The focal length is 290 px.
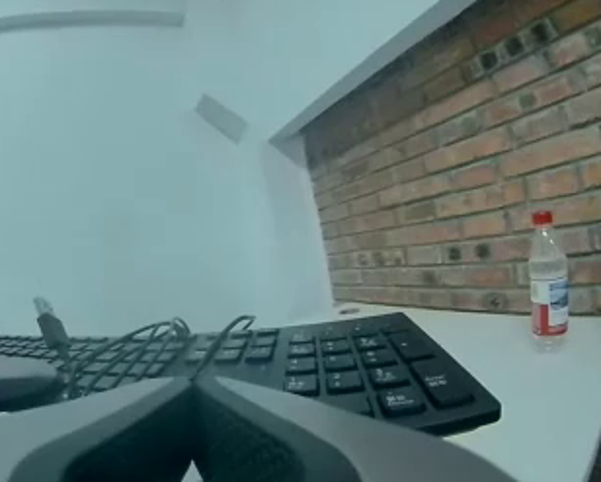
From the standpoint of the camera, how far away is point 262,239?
3.929ft

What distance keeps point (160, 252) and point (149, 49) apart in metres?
0.962

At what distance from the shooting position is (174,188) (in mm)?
1086

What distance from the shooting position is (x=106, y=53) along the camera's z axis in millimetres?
974

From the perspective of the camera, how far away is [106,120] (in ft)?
3.133

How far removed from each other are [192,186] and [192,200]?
59 millimetres

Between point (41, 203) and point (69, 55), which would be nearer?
point (41, 203)

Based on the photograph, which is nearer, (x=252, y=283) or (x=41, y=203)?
(x=41, y=203)

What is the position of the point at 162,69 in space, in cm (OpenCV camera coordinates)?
(-57.2, -79.6, 111.9)

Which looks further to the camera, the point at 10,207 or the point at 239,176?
the point at 239,176

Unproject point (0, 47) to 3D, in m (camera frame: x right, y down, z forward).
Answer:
(-1.200, -0.882, 0.687)

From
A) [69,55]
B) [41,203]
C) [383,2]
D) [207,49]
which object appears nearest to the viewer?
[383,2]

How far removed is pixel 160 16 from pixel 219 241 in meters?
1.168

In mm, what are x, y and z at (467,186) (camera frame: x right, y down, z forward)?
(444, -138, 783)

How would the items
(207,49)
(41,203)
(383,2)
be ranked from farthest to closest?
(207,49) > (41,203) > (383,2)

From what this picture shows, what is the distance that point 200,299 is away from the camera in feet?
3.570

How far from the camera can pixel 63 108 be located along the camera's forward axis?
0.854m

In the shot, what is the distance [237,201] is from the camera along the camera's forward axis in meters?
1.219

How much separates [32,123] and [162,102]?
1.849 ft

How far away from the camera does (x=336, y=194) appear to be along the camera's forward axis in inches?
46.60

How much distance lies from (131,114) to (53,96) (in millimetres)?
345

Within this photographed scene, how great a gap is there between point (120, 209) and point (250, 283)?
0.607 metres

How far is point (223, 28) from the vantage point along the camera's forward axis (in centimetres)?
127.0
